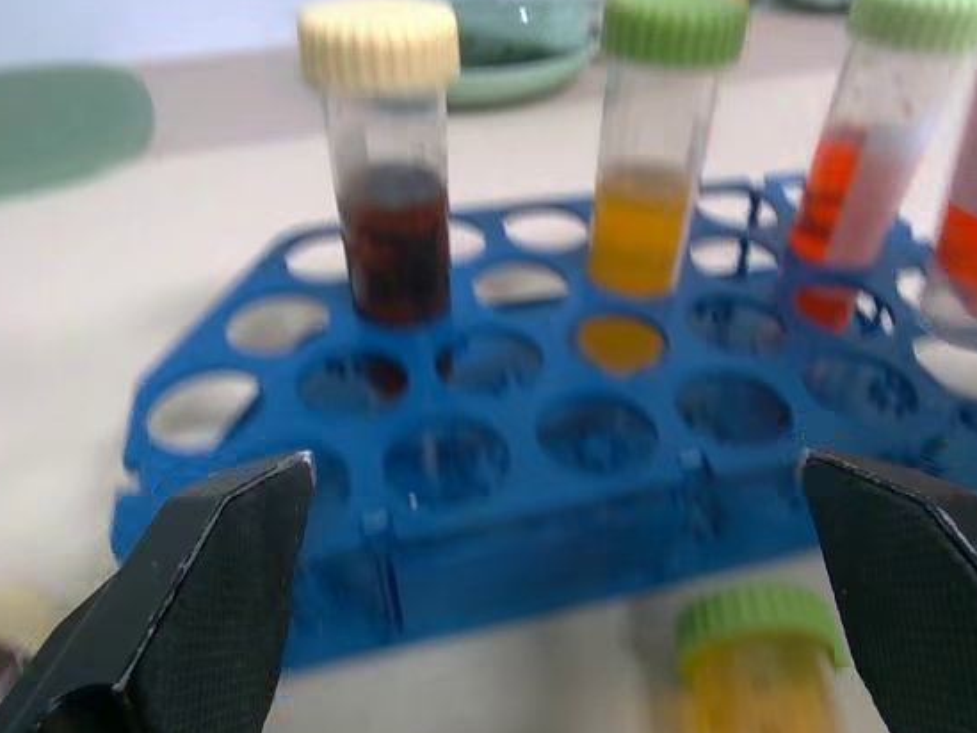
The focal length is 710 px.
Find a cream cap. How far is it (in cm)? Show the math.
Pixel: (388, 45)
Edges: (299, 45), (458, 45)
Span in pixels = 458 - 299 = 159 px
Actual span: about 3.5 cm
Depth = focal length * actual span / span in pixels = 710 * 3.5 / 159 = 15.6 cm
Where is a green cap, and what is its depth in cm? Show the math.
Pixel: (661, 27)
Edges: (604, 21), (745, 30)
Span in pixels = sqrt((745 - 604)^2 + (30 - 21)^2) = 141 px
Actual span: about 3.3 cm
Depth = focal length * actual span / span in pixels = 710 * 3.3 / 141 = 16.6 cm
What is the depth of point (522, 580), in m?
0.173
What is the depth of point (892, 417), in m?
0.179
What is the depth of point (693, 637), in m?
0.156
